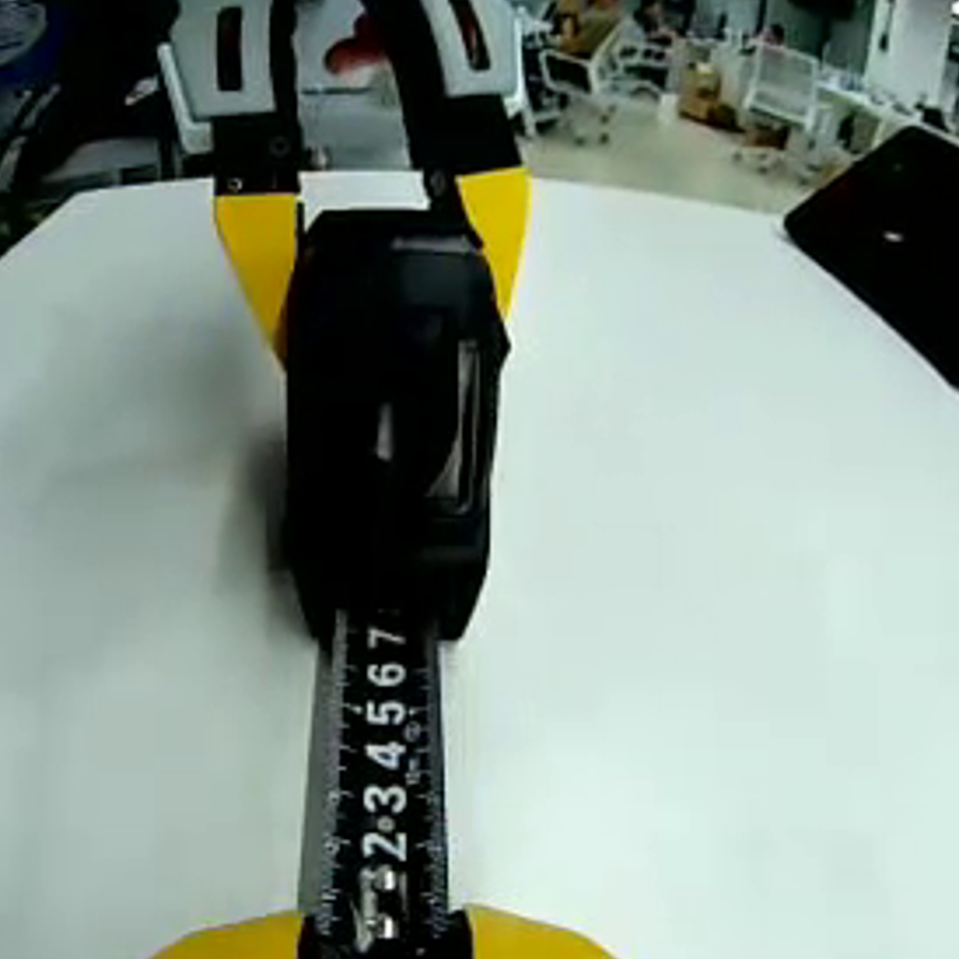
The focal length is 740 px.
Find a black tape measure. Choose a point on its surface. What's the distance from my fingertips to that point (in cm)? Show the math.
Where the fingertips would meet: at (406, 886), depth ≈ 12.5 cm
Black tape measure: at (383, 908), depth ≈ 11.8 cm
Ahead = object depth − fingertip depth = 11.8 − 12.5 = -0.7 cm
Right of the fingertips ≈ -0.4 cm
Down from the fingertips ≈ 0.1 cm
Distance = √(ahead² + right² + down²) = √((-0.7)² + (-0.4)² + 0.1²) = 0.8 cm
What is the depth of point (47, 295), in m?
0.34
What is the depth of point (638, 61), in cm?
408.8
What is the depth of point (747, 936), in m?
0.13
